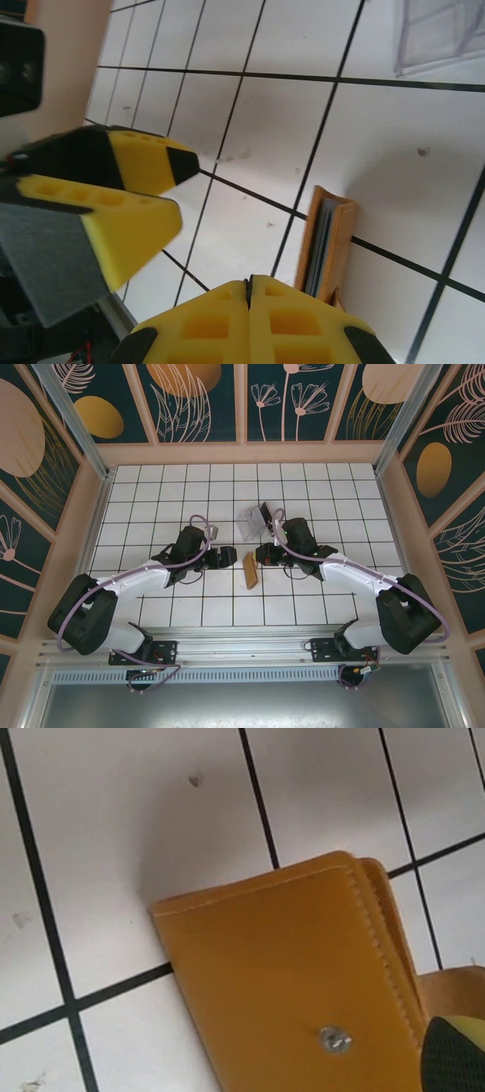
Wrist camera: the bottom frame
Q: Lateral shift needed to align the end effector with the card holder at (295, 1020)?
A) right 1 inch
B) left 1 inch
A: A)
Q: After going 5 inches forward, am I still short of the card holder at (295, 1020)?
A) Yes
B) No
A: B)
